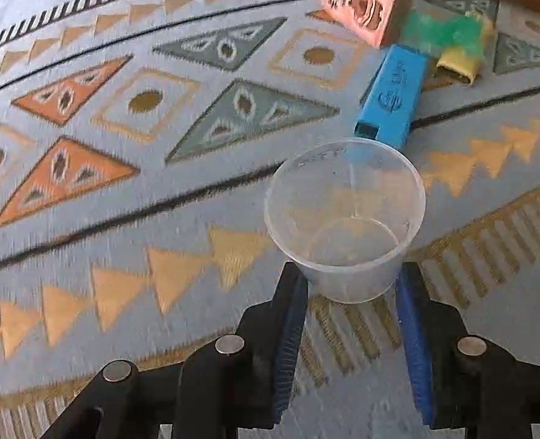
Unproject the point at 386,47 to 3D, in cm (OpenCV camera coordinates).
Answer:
(6.7, -10.2, 20.1)

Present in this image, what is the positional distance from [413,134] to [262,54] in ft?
0.31

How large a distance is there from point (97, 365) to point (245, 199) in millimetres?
90

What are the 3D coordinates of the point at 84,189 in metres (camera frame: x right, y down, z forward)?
(-0.086, -0.011, 0.159)

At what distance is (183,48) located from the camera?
0.662ft

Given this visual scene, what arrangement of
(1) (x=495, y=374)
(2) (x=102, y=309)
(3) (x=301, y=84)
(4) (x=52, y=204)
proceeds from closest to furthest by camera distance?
(1) (x=495, y=374)
(2) (x=102, y=309)
(4) (x=52, y=204)
(3) (x=301, y=84)

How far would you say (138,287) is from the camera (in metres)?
0.14

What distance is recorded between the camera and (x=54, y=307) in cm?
13.5

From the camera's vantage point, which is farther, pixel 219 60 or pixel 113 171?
pixel 219 60

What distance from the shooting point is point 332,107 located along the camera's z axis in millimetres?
178

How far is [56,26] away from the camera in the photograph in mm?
222

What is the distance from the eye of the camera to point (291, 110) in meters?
0.18

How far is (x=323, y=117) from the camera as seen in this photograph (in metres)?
0.17

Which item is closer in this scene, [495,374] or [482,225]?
[495,374]

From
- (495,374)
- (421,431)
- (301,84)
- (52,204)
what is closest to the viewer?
(495,374)

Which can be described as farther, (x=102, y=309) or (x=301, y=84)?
(x=301, y=84)

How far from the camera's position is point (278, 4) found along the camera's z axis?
0.22 metres

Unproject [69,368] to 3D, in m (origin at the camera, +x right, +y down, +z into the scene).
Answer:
(-0.079, 0.058, 0.124)

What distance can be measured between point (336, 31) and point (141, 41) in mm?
122

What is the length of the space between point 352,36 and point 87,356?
21.6 cm

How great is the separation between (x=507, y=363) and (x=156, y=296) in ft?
0.38

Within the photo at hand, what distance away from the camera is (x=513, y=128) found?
0.563 ft

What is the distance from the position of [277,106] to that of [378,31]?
7.7cm
